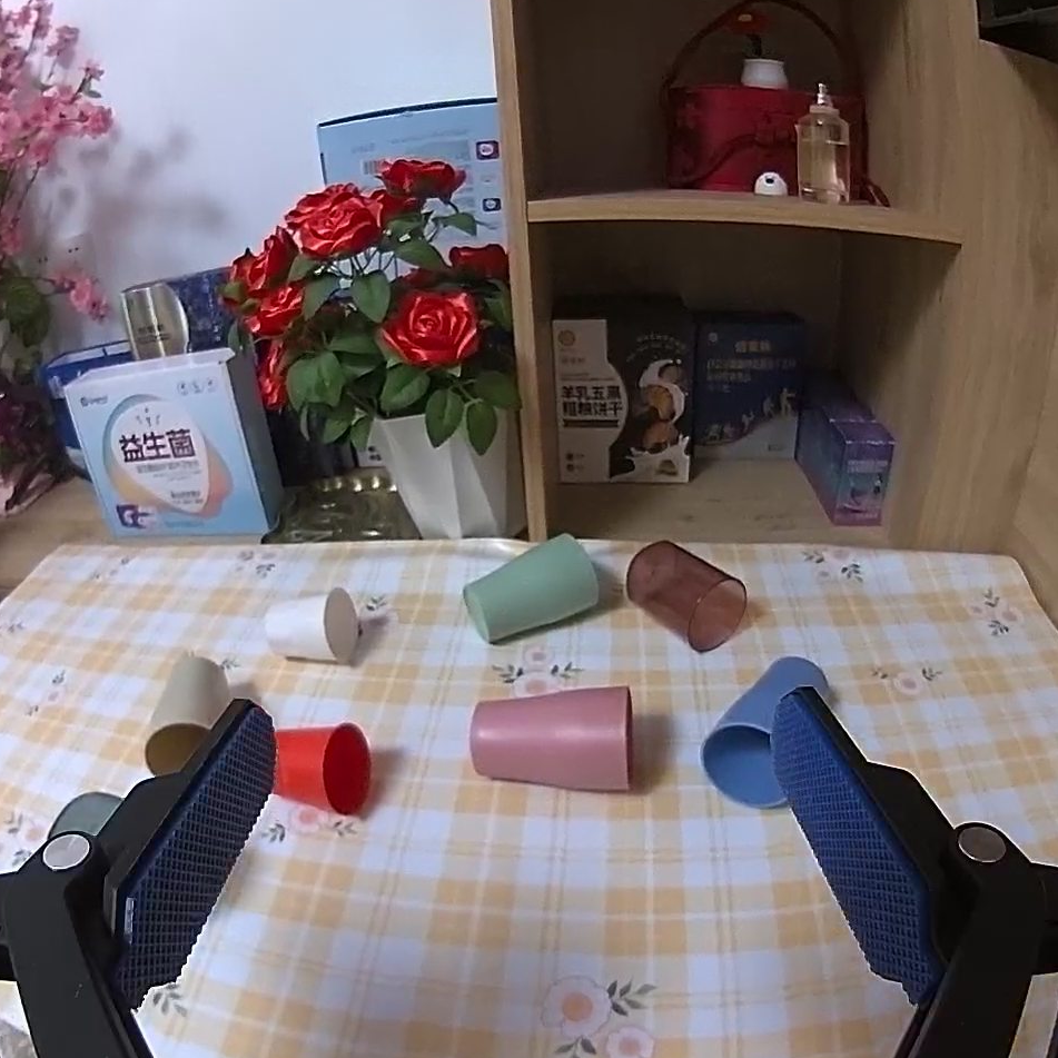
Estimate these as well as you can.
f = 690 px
<question>What horizontal direction, left or right, takes the blue cup @ [735, 754] to the pink cup @ [562, 740] in this picture?</question>
<answer>Left.</answer>
<question>camera-relative depth of the white vase @ [457, 494] versus the blue cup @ [735, 754]: farther or closer?</question>
<answer>Farther.</answer>
<question>From the camera's point of view, does the white vase @ [457, 494] need to move closer or farther to get to the pink cup @ [562, 740]?</question>
<answer>Closer.</answer>
<question>Is the teal cup @ [550, 584] broader than 30 mm?</question>
<answer>Yes.</answer>
<question>What should the robot do to move the teal cup @ [550, 584] to where the blue cup @ [735, 754] is? Give the distances along the camera's left/right, up/down and forward/back.</question>
<answer>Right: 125 mm / down: 110 mm / back: 136 mm.</answer>
<question>Judging by the image, which way, down or up, should the blue cup @ [735, 754] go to reach the white vase @ [457, 494]?</question>
<answer>Up.</answer>
